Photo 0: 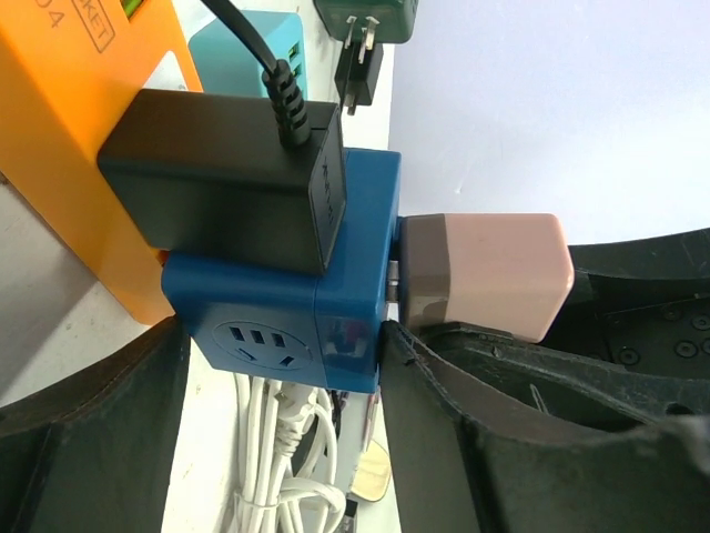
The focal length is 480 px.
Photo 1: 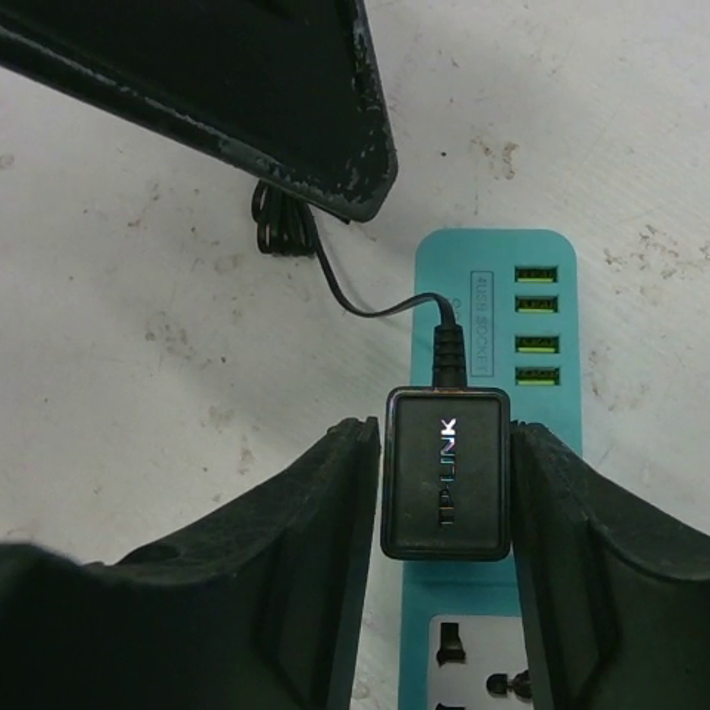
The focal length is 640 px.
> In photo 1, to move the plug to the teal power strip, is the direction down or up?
Up.
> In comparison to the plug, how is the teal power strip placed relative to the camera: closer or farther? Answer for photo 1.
Farther.
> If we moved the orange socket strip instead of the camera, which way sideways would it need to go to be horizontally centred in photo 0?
Right.
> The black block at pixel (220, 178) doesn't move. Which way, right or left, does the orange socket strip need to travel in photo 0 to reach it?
Right.
